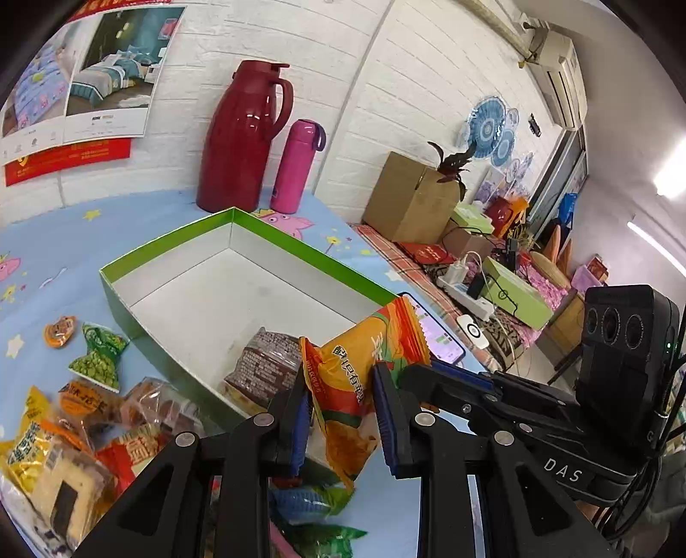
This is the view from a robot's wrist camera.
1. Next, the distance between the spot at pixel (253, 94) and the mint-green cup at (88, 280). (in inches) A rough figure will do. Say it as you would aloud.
Not found.
